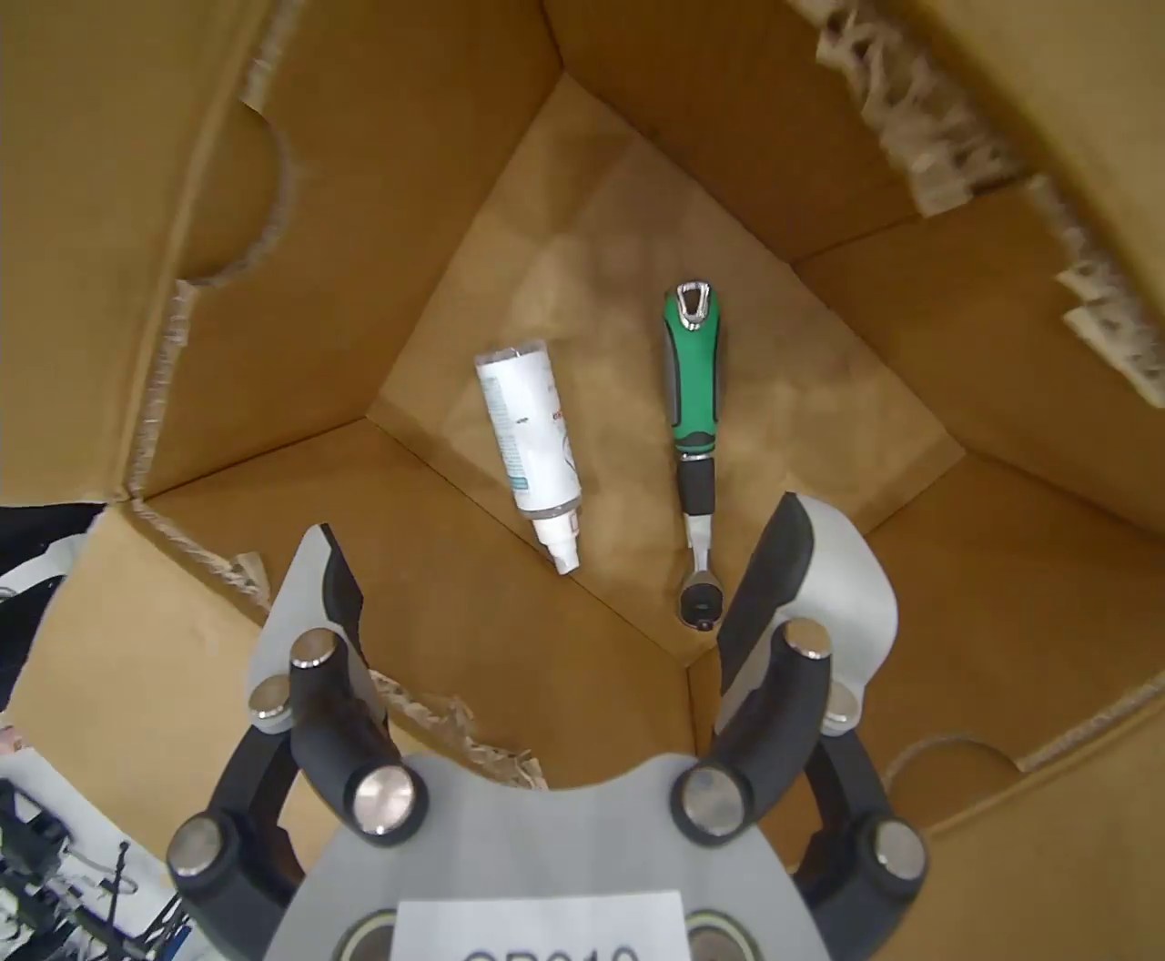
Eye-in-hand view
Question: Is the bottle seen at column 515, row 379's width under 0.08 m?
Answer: Yes.

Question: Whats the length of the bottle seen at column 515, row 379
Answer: Approx. 0.139 m.

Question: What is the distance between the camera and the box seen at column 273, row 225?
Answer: Approx. 0.133 m.

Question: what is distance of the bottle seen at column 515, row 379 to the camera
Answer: Approx. 0.229 m.

